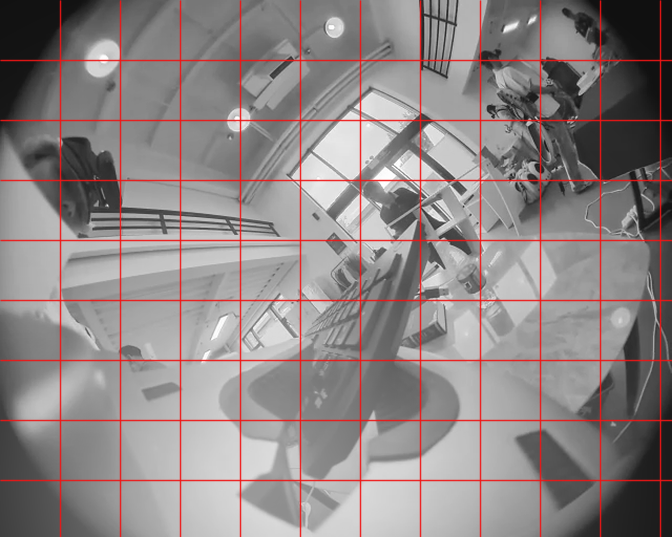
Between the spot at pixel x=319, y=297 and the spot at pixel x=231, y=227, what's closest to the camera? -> The spot at pixel x=231, y=227 is closer to the camera.
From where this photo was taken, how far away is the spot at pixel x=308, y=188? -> I'd estimate 3.25 m.
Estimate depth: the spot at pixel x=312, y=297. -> Depth: 3.25 m.
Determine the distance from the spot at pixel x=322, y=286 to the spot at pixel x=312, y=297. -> Somewhere around 0.30 m.
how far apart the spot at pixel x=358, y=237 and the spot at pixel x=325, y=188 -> Estimated: 1.27 m.
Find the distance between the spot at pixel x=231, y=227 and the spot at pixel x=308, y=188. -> My estimate is 1.79 m.
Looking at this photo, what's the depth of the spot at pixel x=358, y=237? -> Roughly 3.15 m.
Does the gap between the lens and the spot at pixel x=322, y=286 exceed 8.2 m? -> no
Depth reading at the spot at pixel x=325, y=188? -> Close to 3.18 m.
